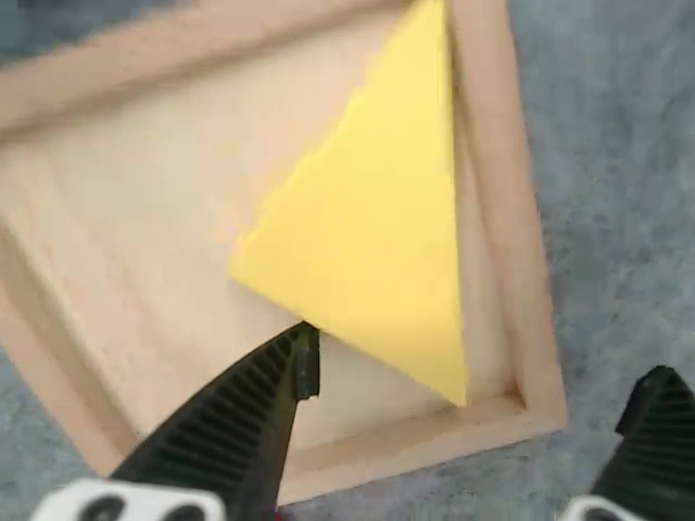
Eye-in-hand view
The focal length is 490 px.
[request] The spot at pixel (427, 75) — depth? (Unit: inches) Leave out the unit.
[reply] 4
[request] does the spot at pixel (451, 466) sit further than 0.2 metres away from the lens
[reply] no
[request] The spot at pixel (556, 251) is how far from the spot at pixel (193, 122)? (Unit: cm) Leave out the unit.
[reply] 10
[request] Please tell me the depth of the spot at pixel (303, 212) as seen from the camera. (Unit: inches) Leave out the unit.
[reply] 5
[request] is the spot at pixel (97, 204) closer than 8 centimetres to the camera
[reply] no
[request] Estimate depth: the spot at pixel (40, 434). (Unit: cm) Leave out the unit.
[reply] 14
